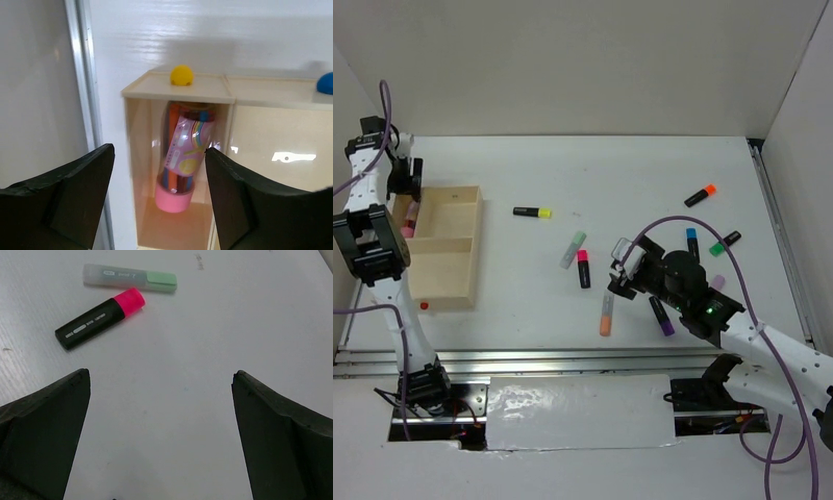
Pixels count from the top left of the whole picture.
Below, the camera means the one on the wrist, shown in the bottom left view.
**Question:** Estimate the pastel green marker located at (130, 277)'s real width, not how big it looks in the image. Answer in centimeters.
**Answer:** 2.2 cm

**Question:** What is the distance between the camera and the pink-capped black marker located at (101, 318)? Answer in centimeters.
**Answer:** 30.5 cm

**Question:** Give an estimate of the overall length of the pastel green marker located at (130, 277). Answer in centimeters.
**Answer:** 11.6 cm

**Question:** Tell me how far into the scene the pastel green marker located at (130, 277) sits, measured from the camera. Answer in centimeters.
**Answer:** 33.8 cm

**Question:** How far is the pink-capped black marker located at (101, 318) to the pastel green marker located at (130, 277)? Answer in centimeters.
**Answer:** 6.6 cm

